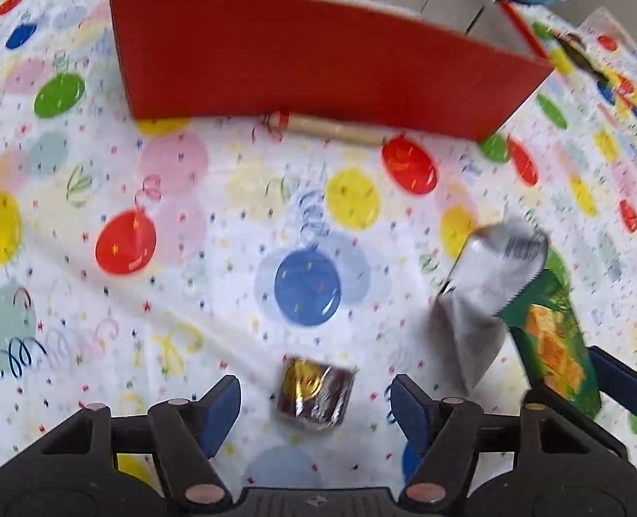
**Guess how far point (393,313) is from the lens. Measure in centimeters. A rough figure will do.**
Looks like 22 cm.

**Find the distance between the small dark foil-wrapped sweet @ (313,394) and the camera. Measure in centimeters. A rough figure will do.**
Its depth is about 18 cm.

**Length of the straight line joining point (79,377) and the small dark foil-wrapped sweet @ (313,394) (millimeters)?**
Estimated: 123 mm.

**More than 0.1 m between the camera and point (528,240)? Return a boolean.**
True

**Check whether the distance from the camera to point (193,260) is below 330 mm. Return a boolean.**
True

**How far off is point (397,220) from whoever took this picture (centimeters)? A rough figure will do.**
It's roughly 24 cm from the lens.

